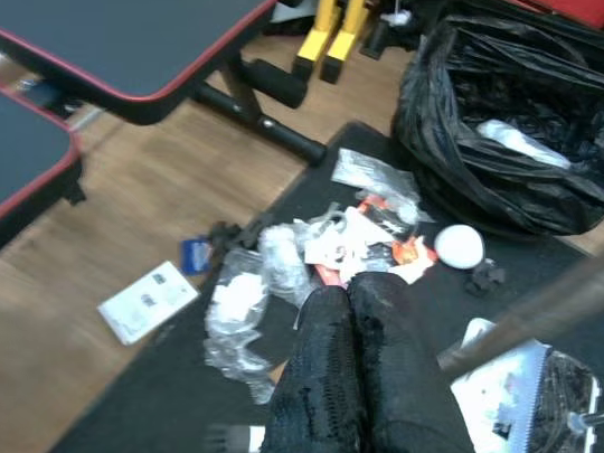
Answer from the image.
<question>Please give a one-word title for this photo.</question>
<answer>Litter</answer>
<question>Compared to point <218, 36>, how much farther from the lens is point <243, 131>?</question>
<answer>52.6 centimeters.</answer>
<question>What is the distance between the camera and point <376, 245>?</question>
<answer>91.6 centimeters.</answer>
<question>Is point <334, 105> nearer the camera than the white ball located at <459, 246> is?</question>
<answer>No.</answer>
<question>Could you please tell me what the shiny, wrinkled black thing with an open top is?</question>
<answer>It is a black plastic bag, apparently used for trash.</answer>
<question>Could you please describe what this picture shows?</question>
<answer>A dark gripper reaches over a messy pile of plastic wrappers and scraps on a dark mat, with a wooden floor, dark red-edged surfaces and a black plastic bag around it.</answer>
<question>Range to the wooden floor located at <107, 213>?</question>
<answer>91.7 centimeters.</answer>
